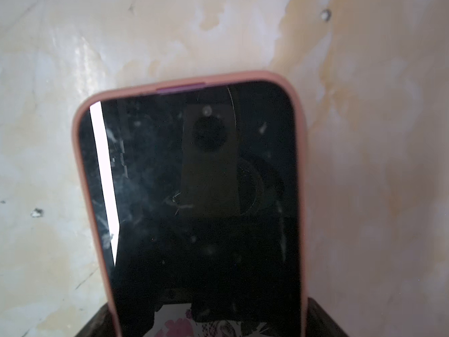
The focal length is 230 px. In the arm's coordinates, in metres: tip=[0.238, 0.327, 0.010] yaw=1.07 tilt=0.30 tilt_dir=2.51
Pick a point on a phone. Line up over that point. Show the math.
Phone: pixel (173, 269)
Spot straight below the gripper: (207, 312)
Offset right in the picture ≈ -0.012 m
Offset up in the picture ≈ 0.023 m
Picture right, in the arm's axes = (cos(yaw), sin(yaw)) = (cos(1.07), sin(1.07)) = (0.480, 0.877)
Picture up, in the arm's axes = (-sin(yaw), cos(yaw)) = (-0.877, 0.480)
Move = offset right * picture right + offset up * picture up = -0.012 * (0.480, 0.877) + 0.023 * (-0.877, 0.480) = (-0.026, 0.001) m
New position = tip + move = (0.238, 0.327) + (-0.026, 0.001) = (0.212, 0.328) m
Length of the move = sqrt((-0.026)^2 + 0.001^2) = 0.026 m
Lined up already (within 0.02 m)? 0.026 >= 0.02, so no
